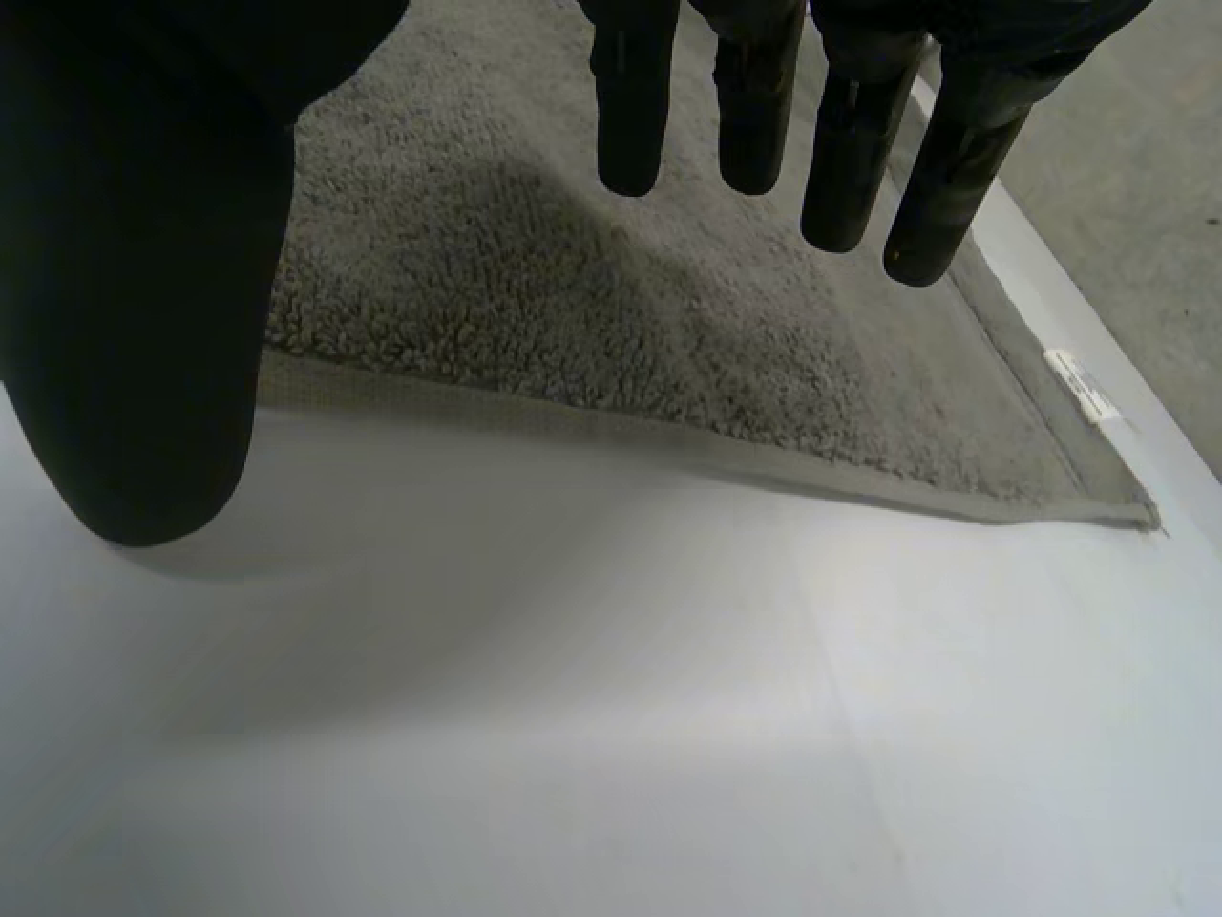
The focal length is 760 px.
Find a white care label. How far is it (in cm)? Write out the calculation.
Location: (1096, 405)
Opposite edges: (1053, 350), (1106, 419)
Size in pixels = sqrt((1106 - 1053)^2 + (419 - 350)^2) = 87 px
Physical size ≈ 4.3 cm
Depth = focal length * physical size / size in pixels = 760 * 4.3 / 87 = 37.6 cm
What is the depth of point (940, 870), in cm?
15.5
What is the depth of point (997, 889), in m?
0.162
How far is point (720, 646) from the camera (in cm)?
15.4
